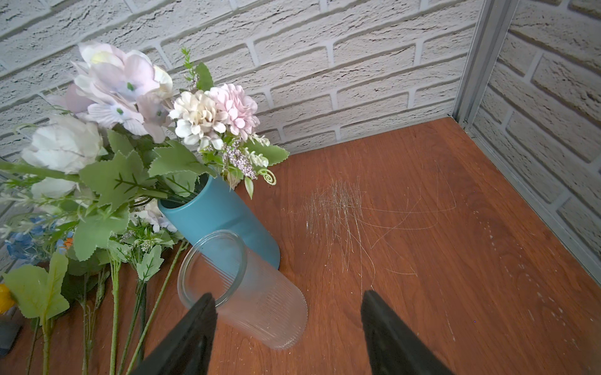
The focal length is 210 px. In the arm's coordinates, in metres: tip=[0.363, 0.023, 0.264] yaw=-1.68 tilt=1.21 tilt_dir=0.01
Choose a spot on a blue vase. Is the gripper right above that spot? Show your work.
Blue vase: pixel (218, 210)
Where the gripper would land: (345, 353)
Error right in the picture ≈ -0.104 m
Error up in the picture ≈ 0.115 m
Picture right, in the arm's axes = (cos(yaw), sin(yaw)) = (cos(-1.68), sin(-1.68)) = (-0.109, -0.994)
Picture up, in the arm's axes = (-sin(yaw), cos(yaw)) = (0.994, -0.109)
Move = error right · picture right + error up · picture up = -0.104 · (-0.109, -0.994) + 0.115 · (0.994, -0.109) = (0.126, 0.091) m
Target = tip + move = (0.363, 0.023) + (0.126, 0.091) = (0.489, 0.114) m
Distance to move = √(0.126² + 0.091²) = 0.155 m
Lined up (within 0.02 m)? 0.155 ≥ 0.02, so no
